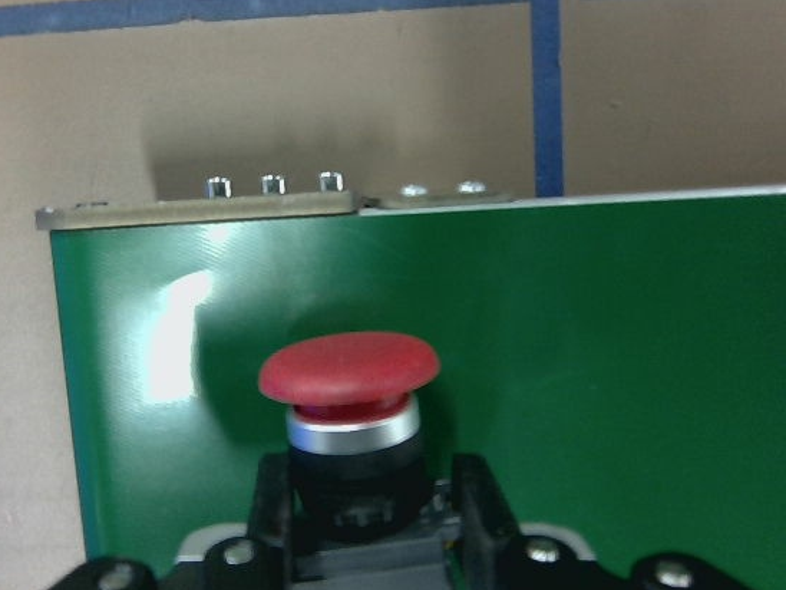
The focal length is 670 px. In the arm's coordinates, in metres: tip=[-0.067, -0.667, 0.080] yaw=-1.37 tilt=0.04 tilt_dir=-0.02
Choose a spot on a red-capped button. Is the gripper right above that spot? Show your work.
Red-capped button: at (332, 372)
Where the gripper would land: (382, 492)
Gap right in the picture: about -0.012 m
Gap up in the picture: about 0.032 m
Picture right, in the arm's axes = (cos(yaw), sin(yaw)) = (cos(-1.37), sin(-1.37)) = (0.199, -0.980)
Picture up, in the arm's axes = (-sin(yaw), cos(yaw)) = (0.980, 0.199)
Move = gap right * picture right + gap up * picture up = -0.012 * (0.199, -0.980) + 0.032 * (0.980, 0.199) = (0.029, 0.018) m
Goal = tip + move = (-0.067, -0.667) + (0.029, 0.018) = (-0.038, -0.649) m
Distance to move = sqrt(0.029^2 + 0.018^2) = 0.034 m
Lined up (within 0.02 m)? 0.034 >= 0.02, so no
